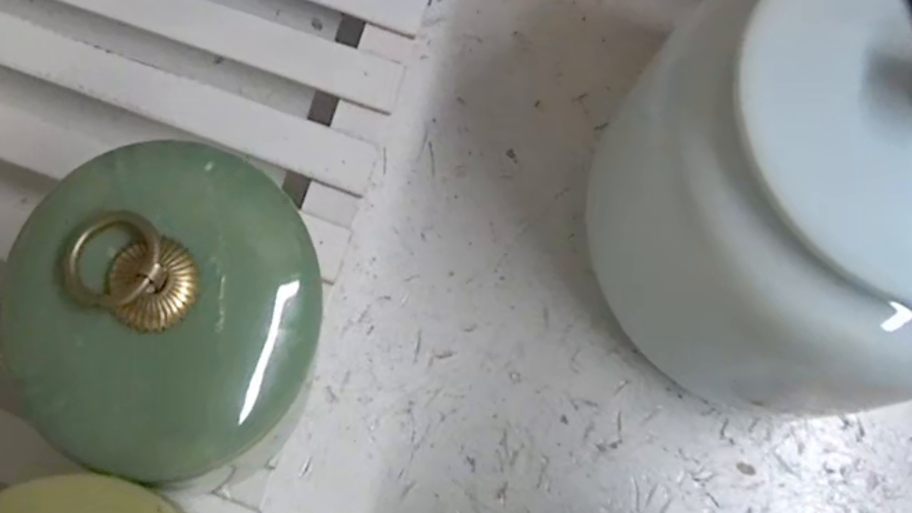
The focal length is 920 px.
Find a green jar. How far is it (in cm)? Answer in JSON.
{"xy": [163, 286], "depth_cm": 21.6}
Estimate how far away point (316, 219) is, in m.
0.329
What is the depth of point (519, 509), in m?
0.311
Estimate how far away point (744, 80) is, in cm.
23.5
